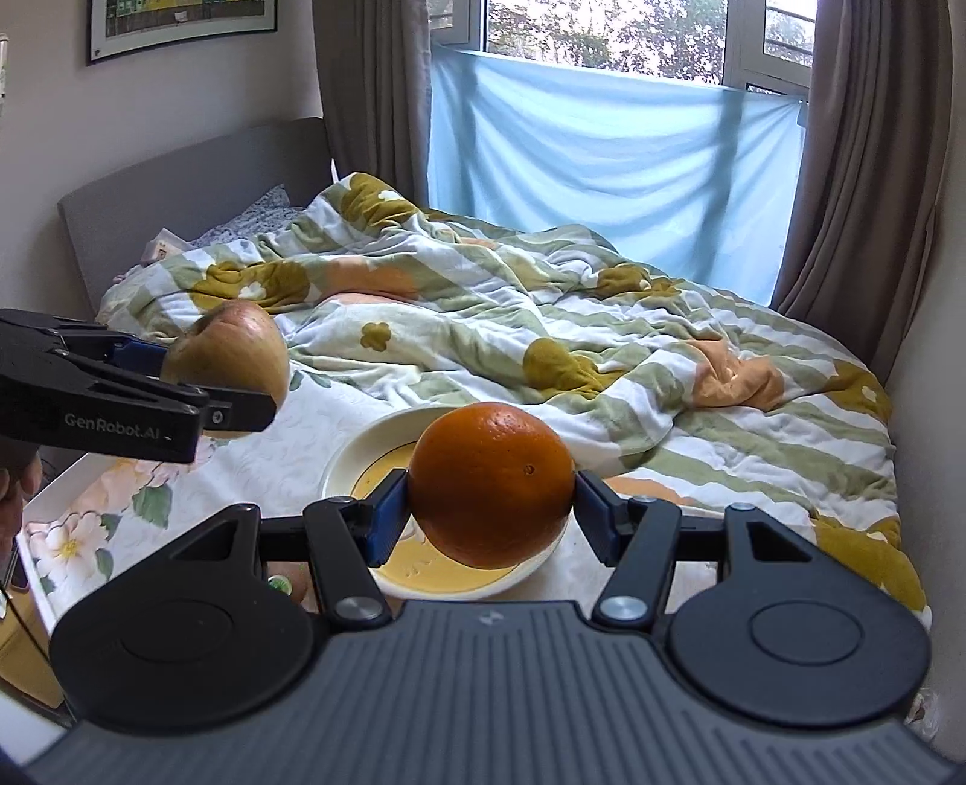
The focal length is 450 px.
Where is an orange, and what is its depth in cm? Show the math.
Pixel: (491, 473)
Edge pixels: (411, 459), (568, 512)
Size in pixels = √((568 - 411)² + (512 - 459)²) = 166 px
Real size ≈ 4.8 cm
Distance = focal length × real size / size in pixels = 450 × 4.8 / 166 = 13.0 cm
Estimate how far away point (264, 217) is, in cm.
128.3
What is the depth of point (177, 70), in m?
0.93
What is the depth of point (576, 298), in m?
1.07
